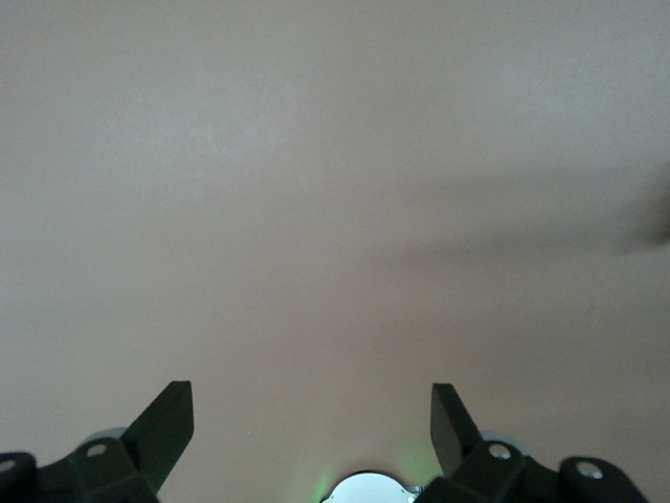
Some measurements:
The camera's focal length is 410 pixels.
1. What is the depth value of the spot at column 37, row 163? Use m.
0.593
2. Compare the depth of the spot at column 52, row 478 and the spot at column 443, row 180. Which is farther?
spot at column 443, row 180
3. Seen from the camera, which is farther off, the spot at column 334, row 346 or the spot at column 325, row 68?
spot at column 334, row 346
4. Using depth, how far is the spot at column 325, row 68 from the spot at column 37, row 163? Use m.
0.445
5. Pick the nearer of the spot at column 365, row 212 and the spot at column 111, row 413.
spot at column 365, row 212
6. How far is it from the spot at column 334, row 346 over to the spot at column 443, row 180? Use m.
0.299
